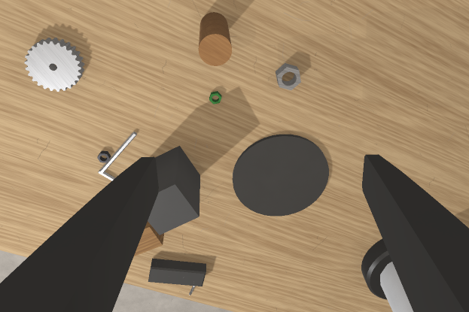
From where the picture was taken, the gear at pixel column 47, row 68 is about 32 centimetres away.
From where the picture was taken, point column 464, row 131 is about 40 centimetres away.
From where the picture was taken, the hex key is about 37 centimetres away.
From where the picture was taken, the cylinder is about 27 centimetres away.
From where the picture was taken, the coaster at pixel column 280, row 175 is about 40 centimetres away.
